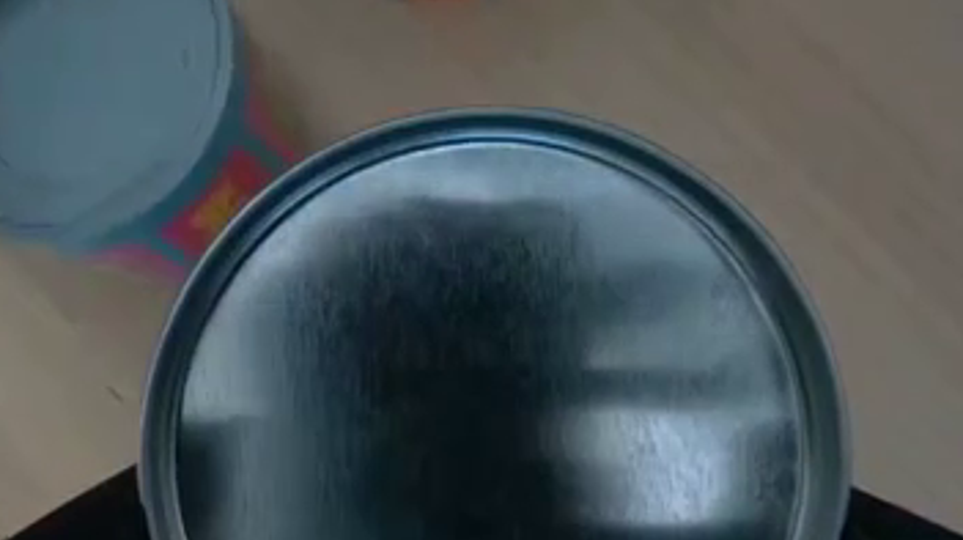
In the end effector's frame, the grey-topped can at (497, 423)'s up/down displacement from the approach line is 2 centimetres up.
